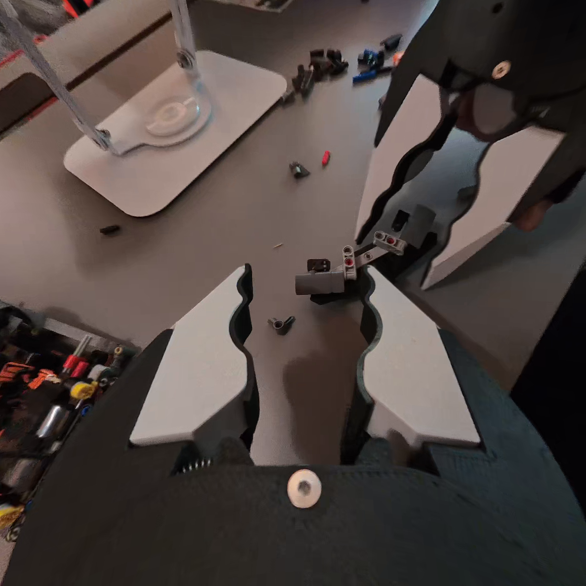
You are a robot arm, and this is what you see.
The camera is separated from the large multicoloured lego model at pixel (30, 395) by 16.9 cm.
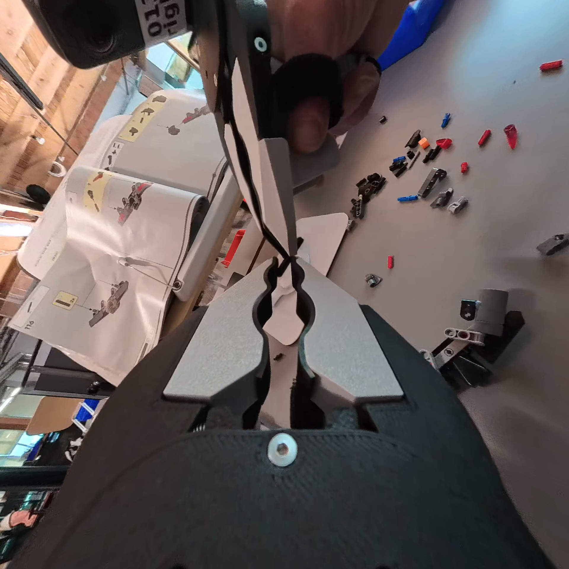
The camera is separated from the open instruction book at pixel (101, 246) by 31.1 cm.
